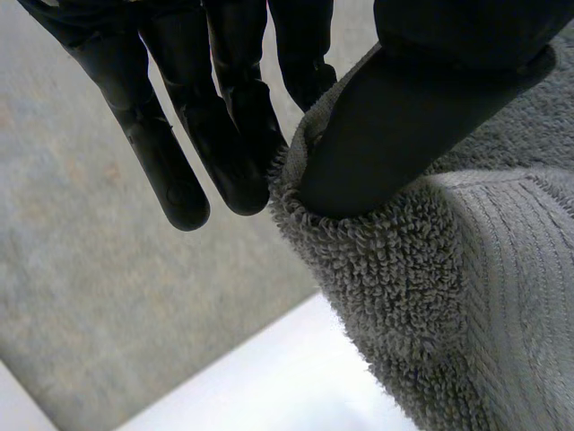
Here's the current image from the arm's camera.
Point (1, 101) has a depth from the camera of 578 mm.
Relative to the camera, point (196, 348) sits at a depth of 687 mm.
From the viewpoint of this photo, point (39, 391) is 619 mm away.
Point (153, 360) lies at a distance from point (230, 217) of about 308 mm.
